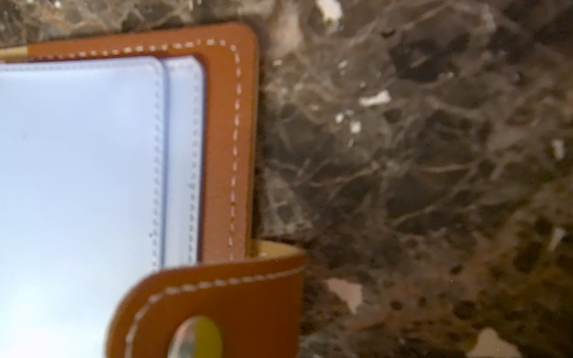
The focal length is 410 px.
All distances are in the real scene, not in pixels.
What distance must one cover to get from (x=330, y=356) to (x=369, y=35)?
2.46 inches

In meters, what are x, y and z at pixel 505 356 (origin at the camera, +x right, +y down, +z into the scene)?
(0.041, 0.032, 0.086)

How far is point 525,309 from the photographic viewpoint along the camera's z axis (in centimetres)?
8.6

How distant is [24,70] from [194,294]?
0.073 meters

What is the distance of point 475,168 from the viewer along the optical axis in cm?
8.8

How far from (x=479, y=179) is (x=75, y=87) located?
85 mm

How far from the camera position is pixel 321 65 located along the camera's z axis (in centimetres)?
9.2

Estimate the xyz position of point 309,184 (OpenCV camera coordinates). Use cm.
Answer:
(0.4, 0.2, 9.1)

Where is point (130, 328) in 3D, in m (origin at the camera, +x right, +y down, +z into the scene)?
(-0.019, 0.017, 0.046)

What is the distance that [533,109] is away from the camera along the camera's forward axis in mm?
87

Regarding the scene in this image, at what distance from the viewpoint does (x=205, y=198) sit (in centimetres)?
8.6

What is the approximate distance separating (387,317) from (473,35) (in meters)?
0.053

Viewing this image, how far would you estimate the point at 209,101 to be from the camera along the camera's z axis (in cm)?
8.7

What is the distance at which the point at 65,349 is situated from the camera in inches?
3.41

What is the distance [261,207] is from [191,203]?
16mm

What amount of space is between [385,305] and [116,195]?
0.201ft

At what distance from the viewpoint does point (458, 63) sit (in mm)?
89

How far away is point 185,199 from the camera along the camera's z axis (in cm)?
8.5
